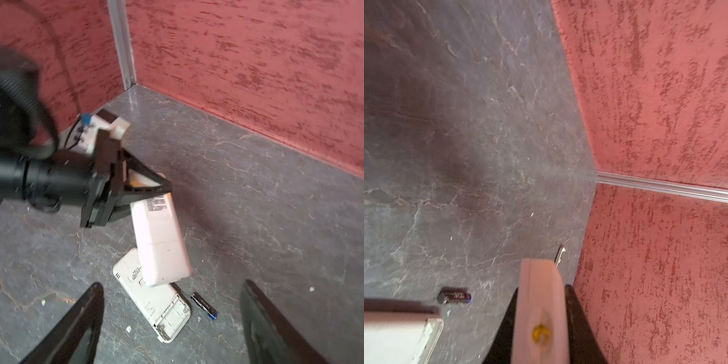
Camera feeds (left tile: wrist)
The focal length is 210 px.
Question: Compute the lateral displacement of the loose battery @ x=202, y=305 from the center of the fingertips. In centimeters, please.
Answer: right 5.2

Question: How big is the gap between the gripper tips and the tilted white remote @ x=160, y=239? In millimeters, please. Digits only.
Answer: 125

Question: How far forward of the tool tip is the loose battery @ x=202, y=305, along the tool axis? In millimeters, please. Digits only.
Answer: 127

